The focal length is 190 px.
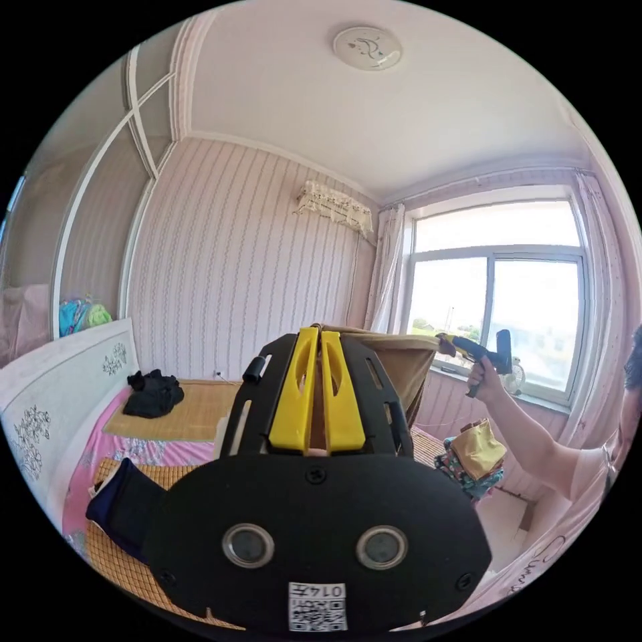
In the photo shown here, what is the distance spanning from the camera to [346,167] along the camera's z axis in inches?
83.33

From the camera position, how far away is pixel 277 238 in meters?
2.110

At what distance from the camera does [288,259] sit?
2.242m

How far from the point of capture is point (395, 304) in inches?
107.93

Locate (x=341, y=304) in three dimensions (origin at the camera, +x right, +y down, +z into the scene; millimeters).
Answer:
(235, -337, 2786)

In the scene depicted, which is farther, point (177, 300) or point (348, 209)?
point (348, 209)

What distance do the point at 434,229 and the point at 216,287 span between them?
319.3cm

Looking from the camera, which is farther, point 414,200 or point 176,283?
point 414,200

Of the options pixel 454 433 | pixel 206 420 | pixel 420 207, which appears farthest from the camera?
pixel 420 207

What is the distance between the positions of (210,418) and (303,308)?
1.691 meters

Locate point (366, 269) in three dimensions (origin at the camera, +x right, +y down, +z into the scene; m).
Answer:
(0.659, -0.942, 2.937)

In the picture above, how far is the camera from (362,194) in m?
2.629

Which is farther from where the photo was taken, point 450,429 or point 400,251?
point 400,251

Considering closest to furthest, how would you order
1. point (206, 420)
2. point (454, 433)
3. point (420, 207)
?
point (206, 420) < point (454, 433) < point (420, 207)

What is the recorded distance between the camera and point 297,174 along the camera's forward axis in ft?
6.697

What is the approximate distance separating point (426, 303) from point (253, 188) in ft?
9.095

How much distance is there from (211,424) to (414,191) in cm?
384.9

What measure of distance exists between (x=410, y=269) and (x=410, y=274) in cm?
9.1

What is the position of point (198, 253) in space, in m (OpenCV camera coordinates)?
(-1.358, -0.790, 1.655)

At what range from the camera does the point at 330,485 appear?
4.3 cm

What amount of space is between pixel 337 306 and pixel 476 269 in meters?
2.014

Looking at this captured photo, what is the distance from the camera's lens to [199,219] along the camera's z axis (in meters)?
1.570

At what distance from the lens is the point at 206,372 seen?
6.314 feet
